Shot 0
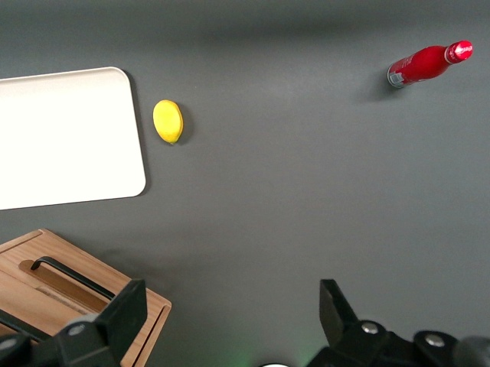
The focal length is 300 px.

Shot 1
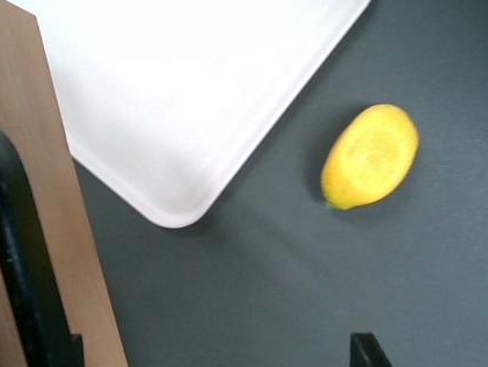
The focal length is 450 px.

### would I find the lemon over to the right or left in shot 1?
Right.

